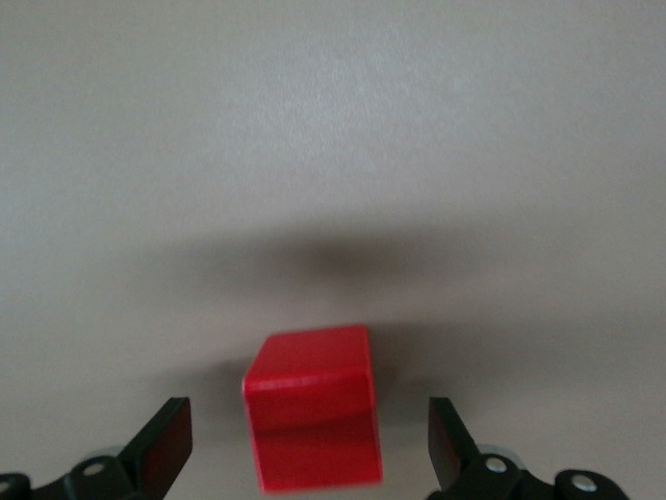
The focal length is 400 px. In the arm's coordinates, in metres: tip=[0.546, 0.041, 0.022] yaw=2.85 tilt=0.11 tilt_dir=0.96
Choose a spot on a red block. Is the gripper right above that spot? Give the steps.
Red block: pixel (312, 417)
Going straight down, the gripper lands at: (311, 407)
Offset right in the image ≈ 0.002 m
Offset up in the image ≈ 0.003 m
Image right, in the arm's axes = (cos(yaw), sin(yaw)) = (cos(2.85), sin(2.85)) = (-0.958, 0.287)
Image up, in the arm's axes = (-sin(yaw), cos(yaw)) = (-0.287, -0.958)
Move = offset right × image right + offset up × image up = 0.002 × (-0.958, 0.287) + 0.003 × (-0.287, -0.958) = (-0.003, -0.002) m
Target = tip + move = (0.546, 0.041) + (-0.003, -0.002) = (0.543, 0.039) m
Length of the move = √((-0.003)² + (-0.002)²) = 0.004 m
Lined up (within 0.02 m)? 0.004 < 0.02, so yes
